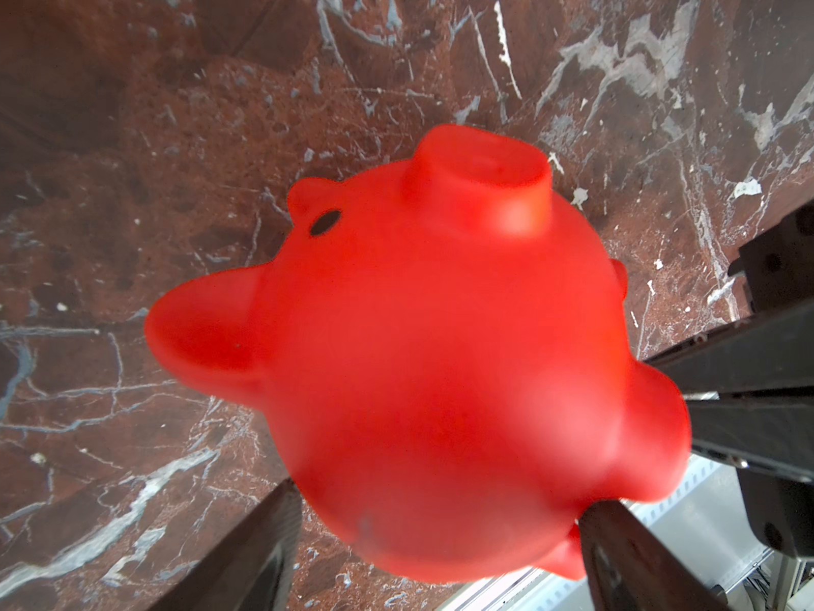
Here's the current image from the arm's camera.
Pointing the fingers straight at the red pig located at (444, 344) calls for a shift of 0.1 cm right and 5.4 cm up.
